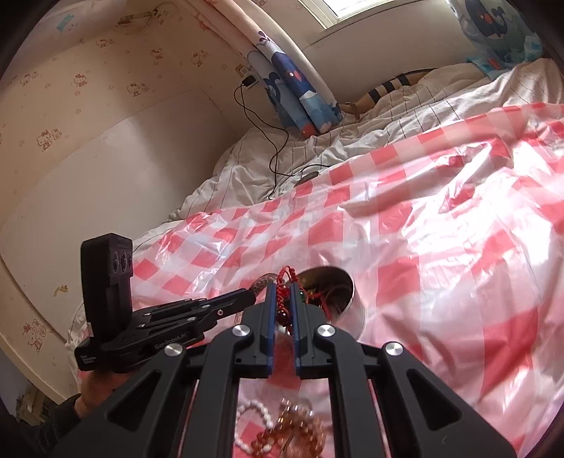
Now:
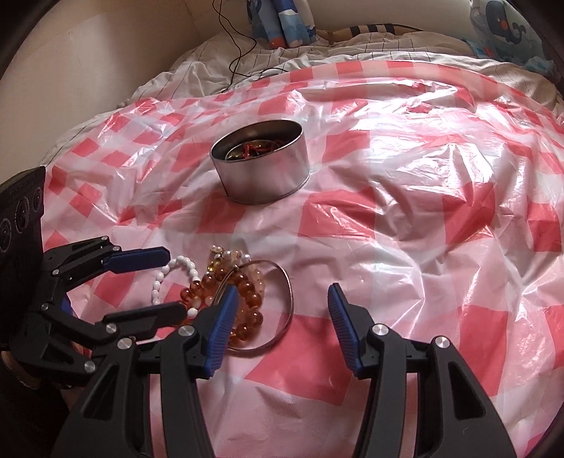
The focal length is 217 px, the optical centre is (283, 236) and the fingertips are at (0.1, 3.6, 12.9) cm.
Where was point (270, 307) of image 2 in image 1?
[328, 450]
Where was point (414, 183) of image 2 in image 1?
[460, 334]
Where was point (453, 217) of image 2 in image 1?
[493, 362]
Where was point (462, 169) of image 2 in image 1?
[507, 297]
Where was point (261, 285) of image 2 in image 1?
[323, 436]
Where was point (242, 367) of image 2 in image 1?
out of view
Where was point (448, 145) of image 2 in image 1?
[496, 262]
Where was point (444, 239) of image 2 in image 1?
[481, 386]
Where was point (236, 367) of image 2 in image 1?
out of view
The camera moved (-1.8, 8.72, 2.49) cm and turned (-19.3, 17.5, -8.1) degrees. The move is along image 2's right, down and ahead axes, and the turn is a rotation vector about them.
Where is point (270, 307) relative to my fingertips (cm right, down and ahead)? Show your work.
Same point in image 1: (328, 450)
Lens distortion: too large to triangulate
Estimated depth: about 14.0 cm
Right of the camera = (x - centre x) * depth / focal length = (270 - 283) * 14.0 / 217 = -0.8 cm
Down from the camera = (y - centre y) * depth / focal length = (307 - 236) * 14.0 / 217 = 4.6 cm
From the fingertips = (right, down, depth) - fingertips = (-0.8, 4.6, 14.0) - (0.1, 3.6, 12.9) = (-0.9, 1.0, 1.1) cm
Between the fingers? maybe
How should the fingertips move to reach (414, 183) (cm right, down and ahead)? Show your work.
Same point in image 1: (460, 334)
Lens distortion: too large to triangulate
Estimated depth: about 14.8 cm
Right of the camera: about 10.6 cm
Down from the camera: about -4.3 cm
From the fingertips = (right, down, depth) - fingertips = (10.6, -4.3, 14.8) - (0.1, 3.6, 12.9) = (10.5, -7.9, 1.9) cm
Between the fingers? no
